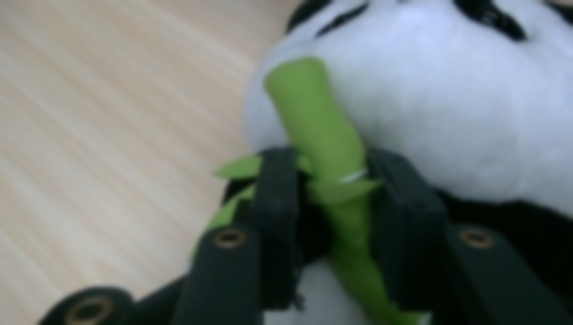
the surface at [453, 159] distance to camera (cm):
11.8
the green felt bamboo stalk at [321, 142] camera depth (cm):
10.0
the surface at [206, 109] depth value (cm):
23.0
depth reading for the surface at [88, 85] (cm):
24.4
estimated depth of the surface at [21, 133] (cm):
23.7
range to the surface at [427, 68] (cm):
12.1
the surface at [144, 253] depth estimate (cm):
20.5
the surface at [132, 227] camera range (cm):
21.0
